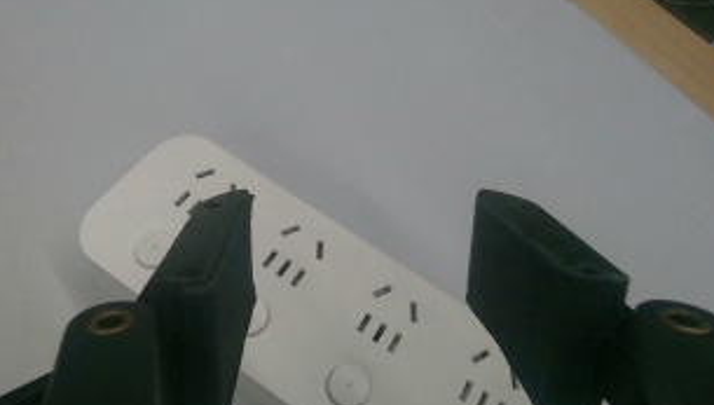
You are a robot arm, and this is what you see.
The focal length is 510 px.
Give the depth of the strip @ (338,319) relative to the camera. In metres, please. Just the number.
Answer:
0.185
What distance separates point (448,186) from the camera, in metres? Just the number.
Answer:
0.268
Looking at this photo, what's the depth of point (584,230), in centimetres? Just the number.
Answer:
27.4
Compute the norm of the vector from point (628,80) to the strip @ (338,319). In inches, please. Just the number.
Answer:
10.5
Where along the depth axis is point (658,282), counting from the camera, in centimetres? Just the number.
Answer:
26.9
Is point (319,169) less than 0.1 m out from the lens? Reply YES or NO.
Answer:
NO
